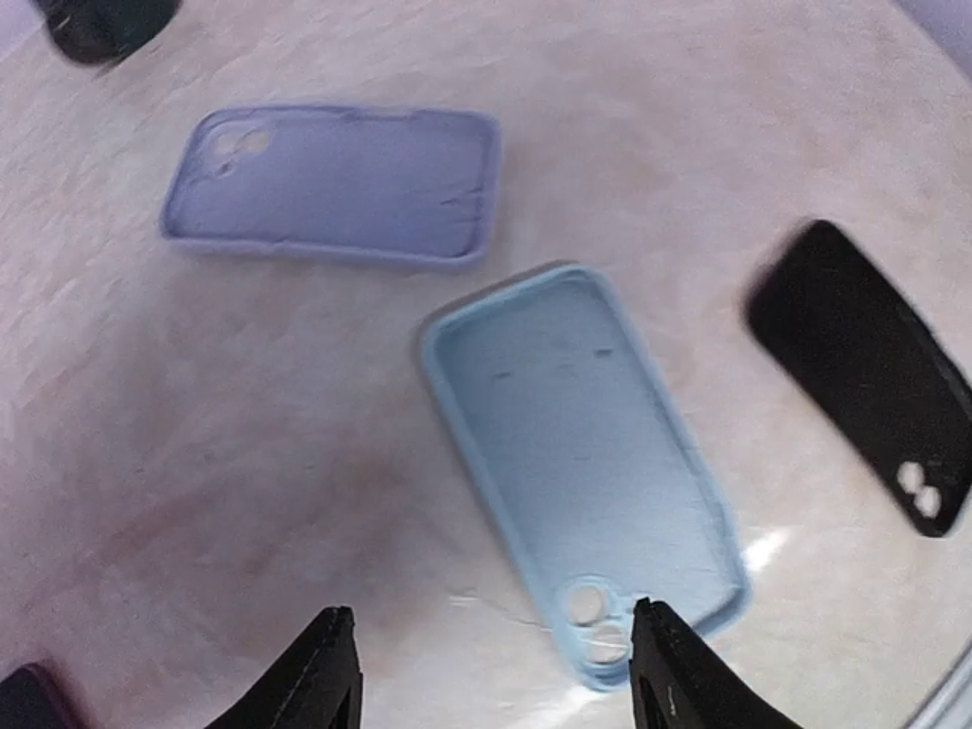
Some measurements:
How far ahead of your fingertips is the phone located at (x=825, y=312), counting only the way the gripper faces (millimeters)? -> The fingertips would draw even with the phone located at (x=825, y=312) after a forward move of 127 millimeters.
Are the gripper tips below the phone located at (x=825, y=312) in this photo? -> Yes.
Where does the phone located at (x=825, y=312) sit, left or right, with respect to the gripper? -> To bring the tool in line with the phone located at (x=825, y=312), nudge it right.
